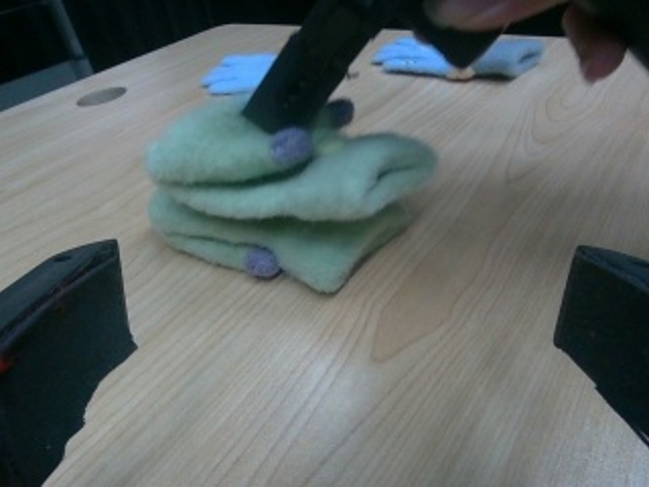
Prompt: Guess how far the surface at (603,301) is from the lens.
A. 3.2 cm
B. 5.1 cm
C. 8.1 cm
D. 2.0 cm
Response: C

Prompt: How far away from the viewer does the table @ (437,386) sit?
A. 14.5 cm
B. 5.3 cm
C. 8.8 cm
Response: A

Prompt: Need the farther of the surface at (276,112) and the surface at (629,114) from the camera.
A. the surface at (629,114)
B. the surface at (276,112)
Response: A

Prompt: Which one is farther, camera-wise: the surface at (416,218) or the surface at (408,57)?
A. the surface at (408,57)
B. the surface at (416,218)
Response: A

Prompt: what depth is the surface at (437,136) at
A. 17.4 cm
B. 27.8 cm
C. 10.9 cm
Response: B

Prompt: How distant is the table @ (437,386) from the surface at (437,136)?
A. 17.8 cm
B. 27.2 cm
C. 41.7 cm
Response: A

